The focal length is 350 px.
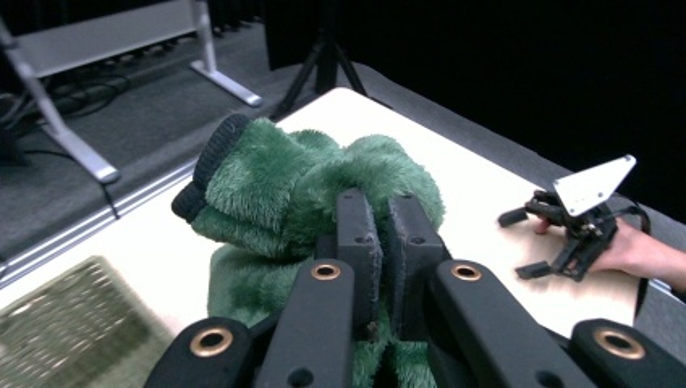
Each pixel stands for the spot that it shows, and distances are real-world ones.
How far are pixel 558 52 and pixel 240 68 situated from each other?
1556mm

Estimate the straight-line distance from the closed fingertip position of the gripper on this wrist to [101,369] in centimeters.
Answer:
37.1

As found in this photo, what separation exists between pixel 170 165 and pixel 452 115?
1.37 m

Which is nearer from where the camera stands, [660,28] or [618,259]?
[618,259]

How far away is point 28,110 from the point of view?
1462 mm

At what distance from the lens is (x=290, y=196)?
5.12 inches

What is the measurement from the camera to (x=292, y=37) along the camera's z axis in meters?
1.64

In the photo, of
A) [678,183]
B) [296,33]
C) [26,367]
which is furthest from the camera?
[296,33]

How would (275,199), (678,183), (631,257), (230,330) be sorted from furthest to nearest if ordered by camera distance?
(678,183) > (631,257) > (275,199) > (230,330)

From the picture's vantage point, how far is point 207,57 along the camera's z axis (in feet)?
5.89

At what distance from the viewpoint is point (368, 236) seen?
0.08 m

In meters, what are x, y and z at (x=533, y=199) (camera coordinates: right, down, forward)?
(0.283, 0.008, 0.522)

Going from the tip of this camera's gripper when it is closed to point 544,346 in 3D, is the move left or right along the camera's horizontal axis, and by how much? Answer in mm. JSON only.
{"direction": "right", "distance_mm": 20}

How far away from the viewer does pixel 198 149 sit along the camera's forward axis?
150.3 cm

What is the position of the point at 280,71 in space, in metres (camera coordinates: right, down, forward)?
(-0.357, -0.700, 2.005)

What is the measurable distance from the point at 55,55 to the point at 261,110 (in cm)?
81.1

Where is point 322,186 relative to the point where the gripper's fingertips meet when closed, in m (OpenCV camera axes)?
(-0.017, -0.010, 0.012)

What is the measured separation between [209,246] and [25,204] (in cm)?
123.4

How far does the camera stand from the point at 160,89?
1.75 m

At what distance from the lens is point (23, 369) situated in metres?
0.30

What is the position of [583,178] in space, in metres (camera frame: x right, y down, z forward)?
(0.285, -0.019, 0.413)

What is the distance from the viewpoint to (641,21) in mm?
1070

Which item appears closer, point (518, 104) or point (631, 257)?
point (631, 257)

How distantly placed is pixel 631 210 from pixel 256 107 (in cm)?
161.0

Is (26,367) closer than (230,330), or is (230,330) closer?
(230,330)

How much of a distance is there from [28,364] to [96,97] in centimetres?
171.9

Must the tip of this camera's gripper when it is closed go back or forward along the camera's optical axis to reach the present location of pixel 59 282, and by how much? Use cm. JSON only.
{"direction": "forward", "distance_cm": 17.0}
